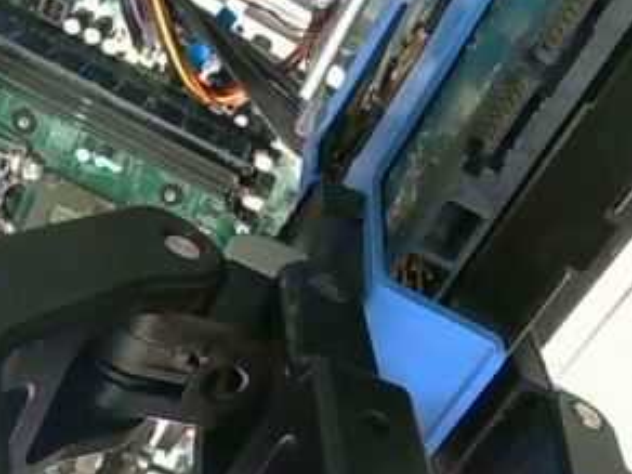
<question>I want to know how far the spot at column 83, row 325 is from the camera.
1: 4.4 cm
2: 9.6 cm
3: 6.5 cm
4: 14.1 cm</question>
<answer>2</answer>
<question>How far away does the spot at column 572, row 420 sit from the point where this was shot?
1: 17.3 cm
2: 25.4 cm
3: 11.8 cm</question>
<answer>3</answer>
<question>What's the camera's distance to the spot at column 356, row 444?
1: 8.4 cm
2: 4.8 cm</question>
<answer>1</answer>
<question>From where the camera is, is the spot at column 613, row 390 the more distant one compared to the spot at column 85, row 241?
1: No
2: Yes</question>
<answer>2</answer>
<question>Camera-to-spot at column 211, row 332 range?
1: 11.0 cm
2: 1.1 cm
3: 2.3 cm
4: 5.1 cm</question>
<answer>1</answer>
